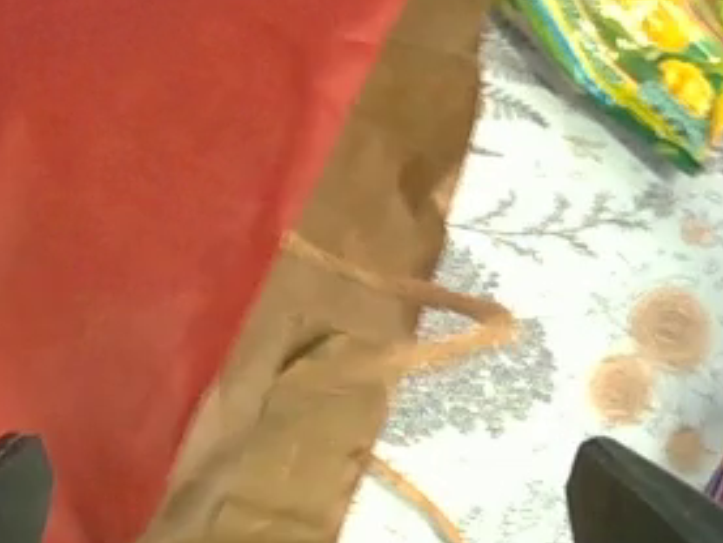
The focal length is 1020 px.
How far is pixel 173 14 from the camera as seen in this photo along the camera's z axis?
8.82 inches

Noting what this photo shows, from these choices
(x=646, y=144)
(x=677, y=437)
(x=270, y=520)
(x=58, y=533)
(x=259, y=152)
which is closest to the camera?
(x=58, y=533)

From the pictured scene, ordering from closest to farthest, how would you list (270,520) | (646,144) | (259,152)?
(259,152) → (270,520) → (646,144)

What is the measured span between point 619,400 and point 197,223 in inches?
11.19

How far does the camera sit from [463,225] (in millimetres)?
452

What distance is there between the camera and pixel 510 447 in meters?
0.421

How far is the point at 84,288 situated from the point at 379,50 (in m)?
0.081

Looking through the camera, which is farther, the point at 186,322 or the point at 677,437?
the point at 677,437

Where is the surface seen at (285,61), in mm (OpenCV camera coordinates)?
(-16, -44, 218)

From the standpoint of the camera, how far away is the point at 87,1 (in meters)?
0.226

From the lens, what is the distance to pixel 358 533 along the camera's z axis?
0.393 m

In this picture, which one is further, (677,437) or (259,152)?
(677,437)

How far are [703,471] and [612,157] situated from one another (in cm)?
15.0

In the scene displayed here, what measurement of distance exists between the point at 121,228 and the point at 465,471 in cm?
24.5

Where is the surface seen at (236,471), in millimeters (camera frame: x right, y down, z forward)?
(-48, 77, 386)

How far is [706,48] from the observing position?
48.8cm

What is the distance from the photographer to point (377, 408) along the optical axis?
15.39 inches

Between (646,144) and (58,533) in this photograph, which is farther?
(646,144)

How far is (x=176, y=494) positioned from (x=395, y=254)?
20.3 cm

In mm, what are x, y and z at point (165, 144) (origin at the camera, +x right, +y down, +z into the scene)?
(-41, -26, 211)

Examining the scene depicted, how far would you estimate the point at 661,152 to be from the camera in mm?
473

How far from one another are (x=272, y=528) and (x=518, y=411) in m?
0.117

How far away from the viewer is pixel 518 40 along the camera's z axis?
1.619 ft
